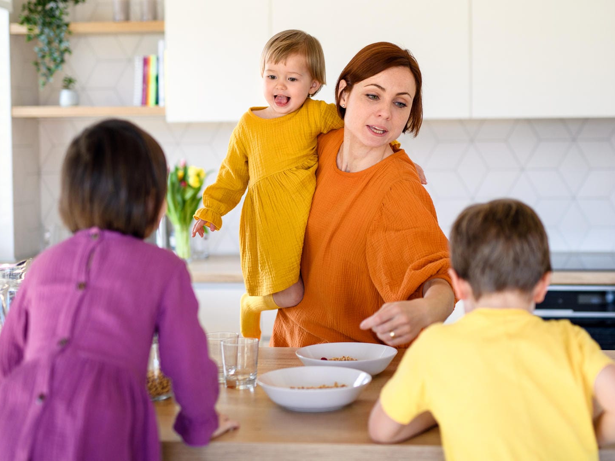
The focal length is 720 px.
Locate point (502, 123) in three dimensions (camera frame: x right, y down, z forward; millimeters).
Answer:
(904, -496, 3321)

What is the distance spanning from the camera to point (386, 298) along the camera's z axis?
163cm

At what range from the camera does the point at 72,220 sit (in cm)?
114

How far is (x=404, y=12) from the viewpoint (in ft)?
9.59

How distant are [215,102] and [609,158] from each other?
1.80m

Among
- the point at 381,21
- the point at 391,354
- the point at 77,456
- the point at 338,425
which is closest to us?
the point at 77,456

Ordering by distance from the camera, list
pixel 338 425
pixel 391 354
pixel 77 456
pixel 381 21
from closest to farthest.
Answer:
pixel 77 456
pixel 338 425
pixel 391 354
pixel 381 21

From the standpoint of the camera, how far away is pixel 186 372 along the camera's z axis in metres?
1.09

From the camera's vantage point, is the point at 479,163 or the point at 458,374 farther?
the point at 479,163

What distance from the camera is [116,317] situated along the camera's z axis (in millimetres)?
1068

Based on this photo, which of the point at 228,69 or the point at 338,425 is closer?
the point at 338,425

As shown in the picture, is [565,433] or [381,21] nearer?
[565,433]

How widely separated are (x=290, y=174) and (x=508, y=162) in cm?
178

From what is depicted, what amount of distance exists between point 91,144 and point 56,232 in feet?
7.94

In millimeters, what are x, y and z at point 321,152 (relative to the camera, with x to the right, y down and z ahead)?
(37, -206, 1904)

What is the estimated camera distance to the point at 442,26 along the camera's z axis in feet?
9.56

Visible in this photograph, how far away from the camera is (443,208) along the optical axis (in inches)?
133

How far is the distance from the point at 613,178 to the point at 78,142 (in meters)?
2.77

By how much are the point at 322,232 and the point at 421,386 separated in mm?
764

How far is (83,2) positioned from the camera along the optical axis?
340 centimetres

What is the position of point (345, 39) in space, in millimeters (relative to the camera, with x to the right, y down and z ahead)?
(155, -783, 2961)

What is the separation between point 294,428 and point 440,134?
2.40m

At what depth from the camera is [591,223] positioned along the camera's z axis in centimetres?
331
